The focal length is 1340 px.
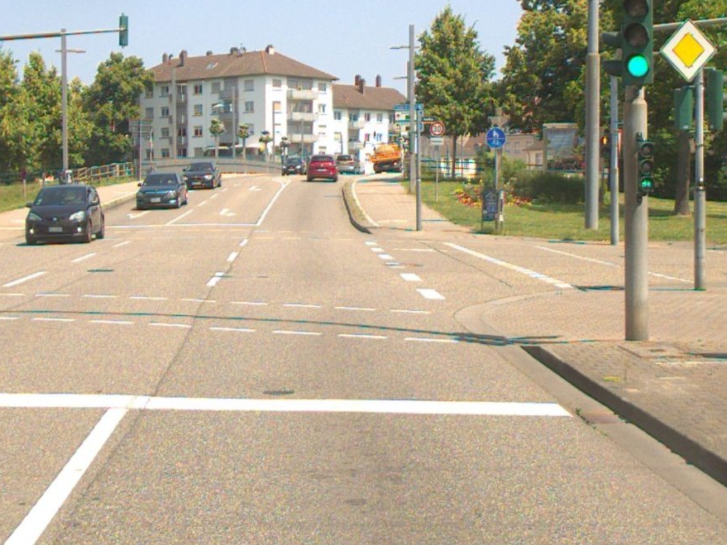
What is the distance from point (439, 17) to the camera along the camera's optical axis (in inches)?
2947

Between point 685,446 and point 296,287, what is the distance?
12219 millimetres

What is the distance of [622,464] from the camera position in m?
7.66

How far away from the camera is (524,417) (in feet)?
29.7

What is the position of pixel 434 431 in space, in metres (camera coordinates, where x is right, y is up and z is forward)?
(0.45, -0.95, 8.56)

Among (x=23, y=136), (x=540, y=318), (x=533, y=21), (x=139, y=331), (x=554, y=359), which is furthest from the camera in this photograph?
(x=533, y=21)

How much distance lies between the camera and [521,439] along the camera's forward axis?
8.27 meters

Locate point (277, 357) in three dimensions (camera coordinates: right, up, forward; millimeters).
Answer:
(-757, -711, 11747)

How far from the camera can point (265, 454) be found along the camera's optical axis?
7693mm

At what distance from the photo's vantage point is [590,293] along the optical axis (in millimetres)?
19529

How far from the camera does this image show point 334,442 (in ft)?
26.4

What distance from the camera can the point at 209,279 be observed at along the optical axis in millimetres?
21235

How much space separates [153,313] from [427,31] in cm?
6145

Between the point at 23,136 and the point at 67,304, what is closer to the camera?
the point at 67,304

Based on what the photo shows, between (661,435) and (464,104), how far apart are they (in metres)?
65.8

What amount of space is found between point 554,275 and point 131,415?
1494 cm

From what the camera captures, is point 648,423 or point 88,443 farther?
point 648,423

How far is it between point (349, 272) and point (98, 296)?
6.35 m

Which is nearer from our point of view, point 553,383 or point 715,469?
point 715,469

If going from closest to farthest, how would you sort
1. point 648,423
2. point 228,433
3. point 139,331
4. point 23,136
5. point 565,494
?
point 565,494 → point 228,433 → point 648,423 → point 139,331 → point 23,136

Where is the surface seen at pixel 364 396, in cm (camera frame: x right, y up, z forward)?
(0, -86, 984)

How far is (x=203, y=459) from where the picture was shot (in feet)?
24.3

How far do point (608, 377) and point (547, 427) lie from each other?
1.63 m
